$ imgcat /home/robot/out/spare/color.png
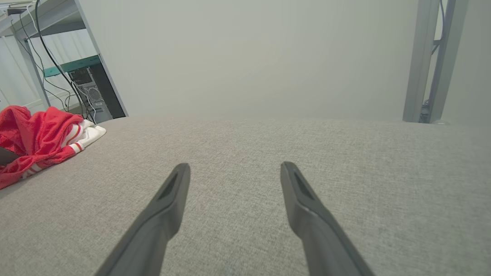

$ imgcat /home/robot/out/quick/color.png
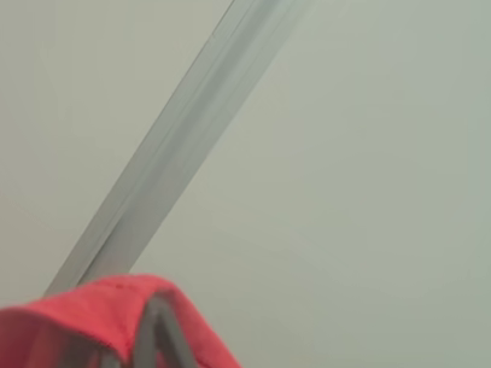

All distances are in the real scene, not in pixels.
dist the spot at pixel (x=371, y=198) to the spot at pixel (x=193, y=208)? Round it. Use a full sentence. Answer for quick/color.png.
A straight line from the spot at pixel (x=371, y=198) to the spot at pixel (x=193, y=208) would be 27 centimeters long.

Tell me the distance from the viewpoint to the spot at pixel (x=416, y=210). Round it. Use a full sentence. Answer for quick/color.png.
The spot at pixel (x=416, y=210) has a depth from the camera of 87 centimeters.

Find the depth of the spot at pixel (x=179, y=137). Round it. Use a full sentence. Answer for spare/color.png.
The spot at pixel (x=179, y=137) lies at roughly 31 centimeters from the camera.

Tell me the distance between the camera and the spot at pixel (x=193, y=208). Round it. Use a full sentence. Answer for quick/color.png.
The spot at pixel (x=193, y=208) is at a depth of 62 centimeters.

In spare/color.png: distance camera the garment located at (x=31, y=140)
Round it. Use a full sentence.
From the lens, the garment located at (x=31, y=140) is about 28 centimeters away.

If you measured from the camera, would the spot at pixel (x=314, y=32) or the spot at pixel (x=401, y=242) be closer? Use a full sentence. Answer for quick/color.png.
Weighing the spot at pixel (x=314, y=32) against the spot at pixel (x=401, y=242) for camera distance, the nearer is the spot at pixel (x=314, y=32).

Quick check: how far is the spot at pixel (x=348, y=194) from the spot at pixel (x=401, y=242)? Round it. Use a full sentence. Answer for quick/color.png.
The 3D distance between the spot at pixel (x=348, y=194) and the spot at pixel (x=401, y=242) comes to 17 centimeters.

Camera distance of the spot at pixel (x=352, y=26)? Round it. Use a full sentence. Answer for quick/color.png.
Seen from the camera, the spot at pixel (x=352, y=26) lies at a depth of 64 centimeters.

